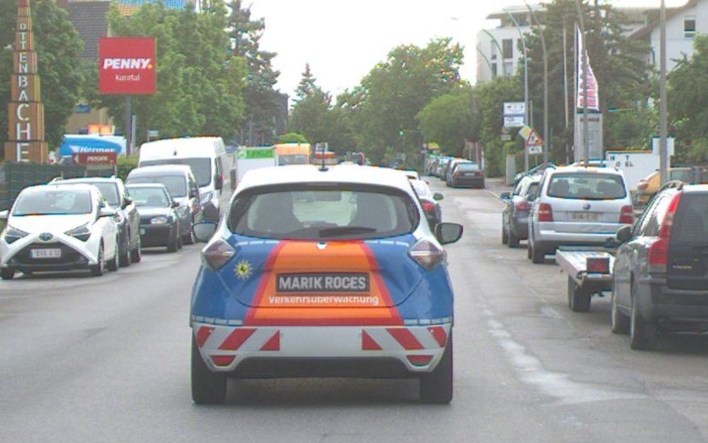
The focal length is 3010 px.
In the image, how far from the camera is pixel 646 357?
2549 centimetres

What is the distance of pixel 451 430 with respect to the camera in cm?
1833

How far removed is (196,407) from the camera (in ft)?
65.2

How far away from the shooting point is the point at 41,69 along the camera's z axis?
253 ft

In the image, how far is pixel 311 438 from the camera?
59.6 feet

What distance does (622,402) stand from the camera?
20435 mm
